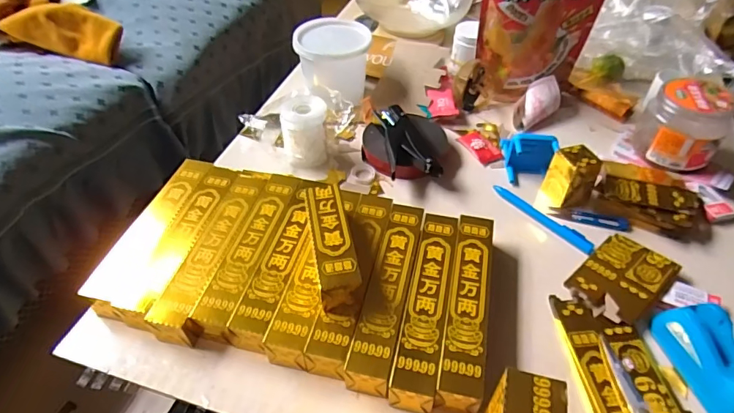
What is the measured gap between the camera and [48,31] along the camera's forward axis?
112.1 cm

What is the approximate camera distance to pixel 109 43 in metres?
1.123

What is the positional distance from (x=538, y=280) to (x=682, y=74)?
18.10 inches

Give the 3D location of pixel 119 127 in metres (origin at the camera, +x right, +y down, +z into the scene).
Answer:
(-0.572, -0.183, 1.077)

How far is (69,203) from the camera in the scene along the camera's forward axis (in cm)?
99.4

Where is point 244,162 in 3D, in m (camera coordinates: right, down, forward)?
(-0.185, -0.066, 0.702)

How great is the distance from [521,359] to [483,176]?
0.943 ft

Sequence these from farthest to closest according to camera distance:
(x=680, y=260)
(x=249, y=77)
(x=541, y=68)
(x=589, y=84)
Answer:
(x=249, y=77), (x=589, y=84), (x=541, y=68), (x=680, y=260)

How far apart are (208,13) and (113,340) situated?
1050 millimetres

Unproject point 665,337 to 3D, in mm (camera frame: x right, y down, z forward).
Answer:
(328, 144, 501)

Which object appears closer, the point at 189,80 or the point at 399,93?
the point at 399,93

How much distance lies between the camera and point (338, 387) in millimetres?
476

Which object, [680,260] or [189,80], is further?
[189,80]

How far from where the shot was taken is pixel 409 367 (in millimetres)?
443

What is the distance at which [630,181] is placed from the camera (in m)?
0.623

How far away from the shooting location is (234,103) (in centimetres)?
140.0

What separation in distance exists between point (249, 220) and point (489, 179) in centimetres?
34.9

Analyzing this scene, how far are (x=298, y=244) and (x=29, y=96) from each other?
2.615ft

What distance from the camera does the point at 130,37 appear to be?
1190 mm

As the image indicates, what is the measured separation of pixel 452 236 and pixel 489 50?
38.4 cm

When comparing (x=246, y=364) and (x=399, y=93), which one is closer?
(x=246, y=364)

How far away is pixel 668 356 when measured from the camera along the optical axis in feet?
1.613

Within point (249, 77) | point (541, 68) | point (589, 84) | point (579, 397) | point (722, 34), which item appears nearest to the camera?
point (579, 397)
